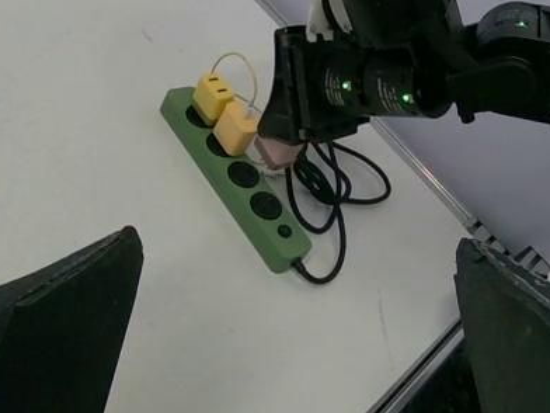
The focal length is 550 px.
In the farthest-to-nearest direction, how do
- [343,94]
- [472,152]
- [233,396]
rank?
[472,152], [233,396], [343,94]

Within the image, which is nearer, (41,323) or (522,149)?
(41,323)

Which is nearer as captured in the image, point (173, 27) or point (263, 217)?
point (263, 217)

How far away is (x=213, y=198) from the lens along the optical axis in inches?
24.17

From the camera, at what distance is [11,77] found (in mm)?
598

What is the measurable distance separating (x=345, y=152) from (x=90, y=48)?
13.80 inches

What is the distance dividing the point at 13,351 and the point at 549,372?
0.286 feet

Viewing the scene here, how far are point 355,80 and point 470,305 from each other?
31.1 centimetres

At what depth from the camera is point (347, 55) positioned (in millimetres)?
430

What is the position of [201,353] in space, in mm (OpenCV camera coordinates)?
(-64, 130, 501)

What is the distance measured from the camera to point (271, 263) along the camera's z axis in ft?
1.916

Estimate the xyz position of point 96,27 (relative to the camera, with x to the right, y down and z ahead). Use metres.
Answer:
(-0.224, -0.226, 0.701)

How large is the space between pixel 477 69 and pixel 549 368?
0.293m

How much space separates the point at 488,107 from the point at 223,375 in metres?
0.319

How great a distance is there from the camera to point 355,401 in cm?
53.6

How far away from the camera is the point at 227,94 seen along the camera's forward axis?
0.605 meters

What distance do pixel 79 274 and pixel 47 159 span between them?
18.90 inches

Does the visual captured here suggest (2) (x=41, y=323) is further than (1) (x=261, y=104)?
No

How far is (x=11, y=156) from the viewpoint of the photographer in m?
0.542

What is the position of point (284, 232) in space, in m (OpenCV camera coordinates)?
(0.011, 0.028, 0.596)

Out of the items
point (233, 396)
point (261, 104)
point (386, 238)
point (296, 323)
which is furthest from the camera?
point (261, 104)

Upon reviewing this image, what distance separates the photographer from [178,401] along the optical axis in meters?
0.469

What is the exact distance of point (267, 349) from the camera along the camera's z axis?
530 mm
